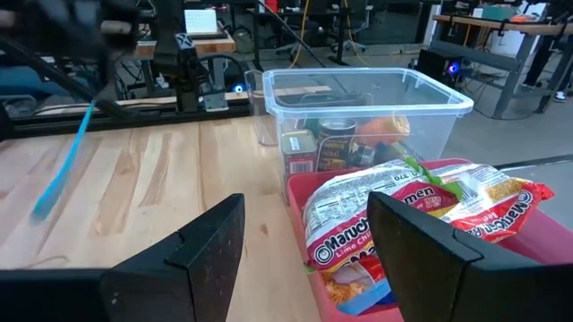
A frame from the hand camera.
How far should I advance the hand so its fingertips are level with the pink plastic bin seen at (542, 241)?
A: 173 millimetres
B: 372 millimetres
=> A
Give me the in-plane correction for aiming the gripper at the pink plastic bin.
A: 272 millimetres to the right; 139 millimetres down
B: 272 millimetres to the left; 139 millimetres down
C: 272 millimetres to the right; 139 millimetres up
D: 272 millimetres to the left; 139 millimetres up
=> A
